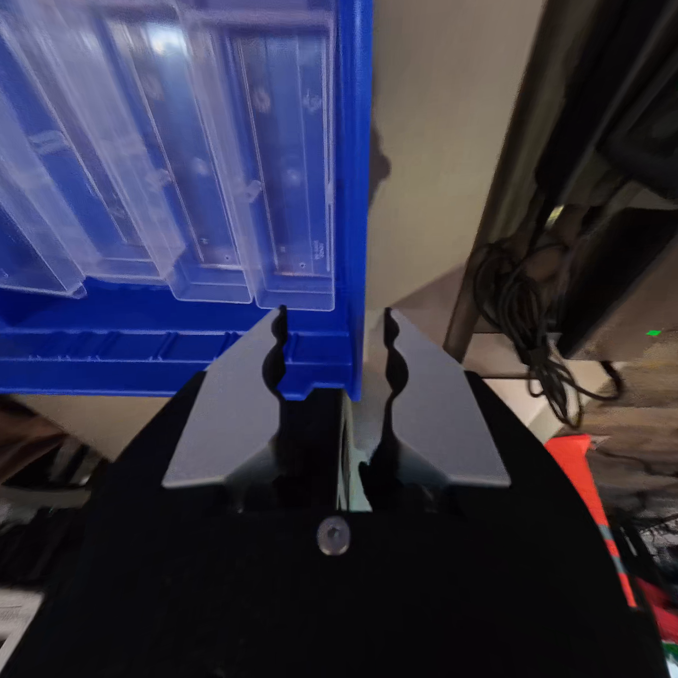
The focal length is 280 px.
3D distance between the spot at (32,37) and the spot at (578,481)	216 centimeters
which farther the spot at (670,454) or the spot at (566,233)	the spot at (670,454)
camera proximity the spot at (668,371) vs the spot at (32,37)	the spot at (32,37)
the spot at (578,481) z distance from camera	150 centimeters
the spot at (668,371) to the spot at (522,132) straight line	165 centimeters
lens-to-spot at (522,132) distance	16 centimeters
